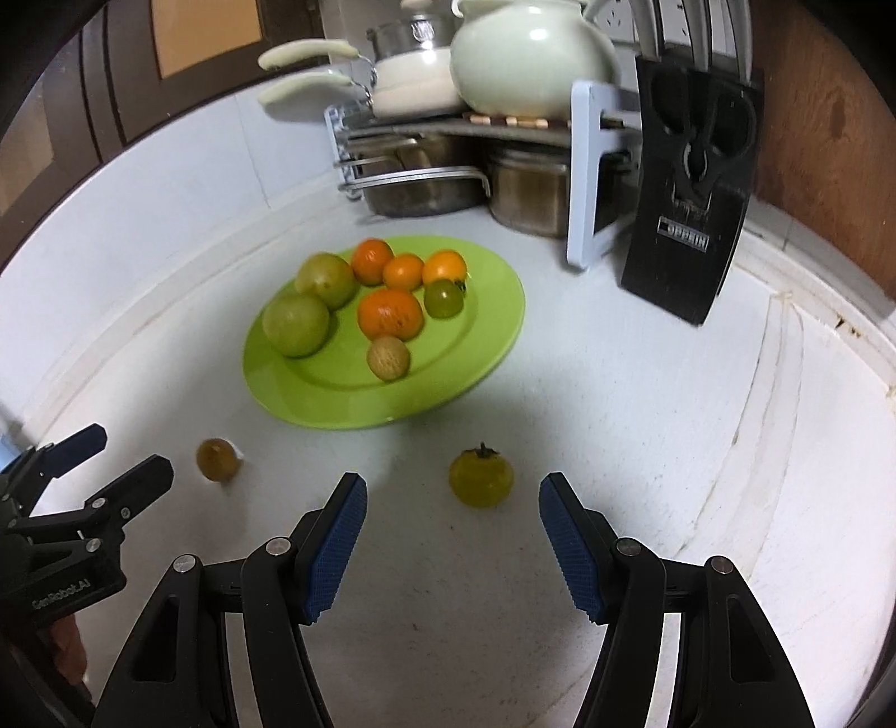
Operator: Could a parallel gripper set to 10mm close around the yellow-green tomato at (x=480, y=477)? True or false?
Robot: False
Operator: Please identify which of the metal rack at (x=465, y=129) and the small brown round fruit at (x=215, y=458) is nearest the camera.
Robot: The small brown round fruit is in front.
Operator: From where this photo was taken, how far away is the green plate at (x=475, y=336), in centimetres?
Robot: Depth: 22.2cm.
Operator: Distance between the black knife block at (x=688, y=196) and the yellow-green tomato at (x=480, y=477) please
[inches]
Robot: I get 9.2in.
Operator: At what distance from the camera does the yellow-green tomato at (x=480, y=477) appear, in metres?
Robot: 0.149m, roughly.
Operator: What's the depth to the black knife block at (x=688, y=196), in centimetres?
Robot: It's 17.5cm away.
